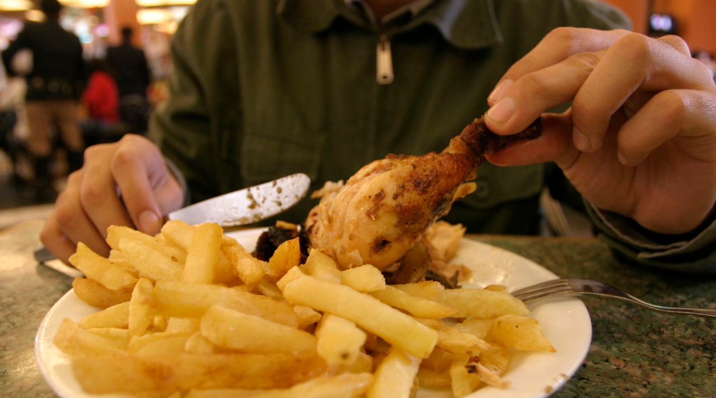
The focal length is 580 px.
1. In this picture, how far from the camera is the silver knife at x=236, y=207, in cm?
~37.0 centimetres
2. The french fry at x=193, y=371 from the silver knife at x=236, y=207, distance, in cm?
~17.6 centimetres
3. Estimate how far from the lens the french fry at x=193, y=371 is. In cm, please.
~20.4 centimetres
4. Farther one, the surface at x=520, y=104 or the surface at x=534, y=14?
the surface at x=534, y=14
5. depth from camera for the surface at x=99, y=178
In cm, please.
~35.4 centimetres
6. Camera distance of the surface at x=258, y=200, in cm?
~37.0 centimetres
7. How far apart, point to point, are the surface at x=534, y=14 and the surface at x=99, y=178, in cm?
~40.7 centimetres
